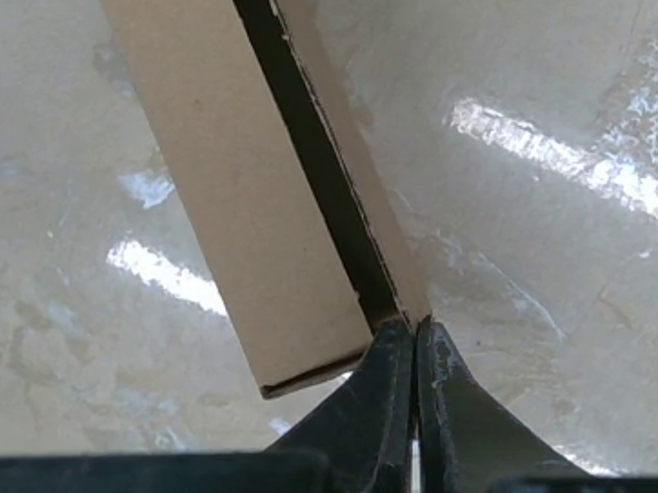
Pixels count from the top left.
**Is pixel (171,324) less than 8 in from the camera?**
Nope

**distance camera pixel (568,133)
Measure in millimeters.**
~282 mm

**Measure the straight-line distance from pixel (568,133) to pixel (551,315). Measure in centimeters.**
~7.5 cm

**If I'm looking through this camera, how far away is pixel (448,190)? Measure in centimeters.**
~29.3 cm

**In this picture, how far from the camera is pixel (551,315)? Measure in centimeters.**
~28.5 cm

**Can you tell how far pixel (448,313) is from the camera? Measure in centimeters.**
~29.4 cm

